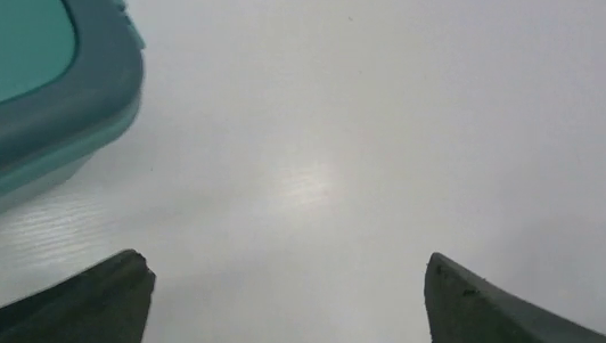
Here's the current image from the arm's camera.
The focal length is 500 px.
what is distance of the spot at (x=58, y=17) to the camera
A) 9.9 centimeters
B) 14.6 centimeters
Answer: B
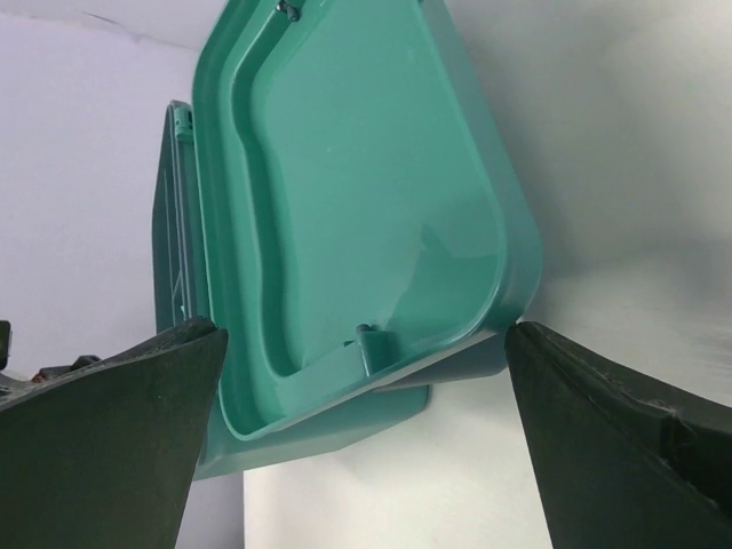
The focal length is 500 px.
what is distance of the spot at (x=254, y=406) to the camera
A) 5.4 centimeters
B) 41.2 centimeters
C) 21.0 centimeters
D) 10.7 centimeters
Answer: C
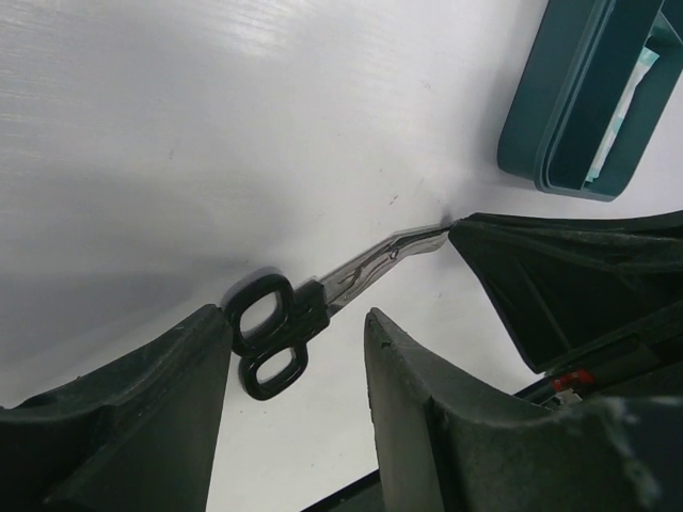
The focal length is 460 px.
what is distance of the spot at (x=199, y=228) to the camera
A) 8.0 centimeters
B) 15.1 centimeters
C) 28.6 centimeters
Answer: B
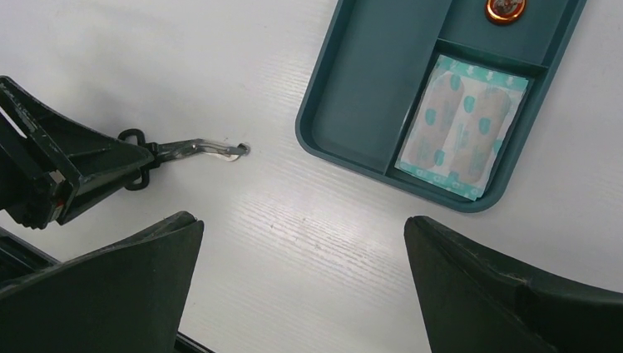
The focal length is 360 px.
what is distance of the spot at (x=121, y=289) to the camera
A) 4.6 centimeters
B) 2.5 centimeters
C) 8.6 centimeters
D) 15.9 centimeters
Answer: C
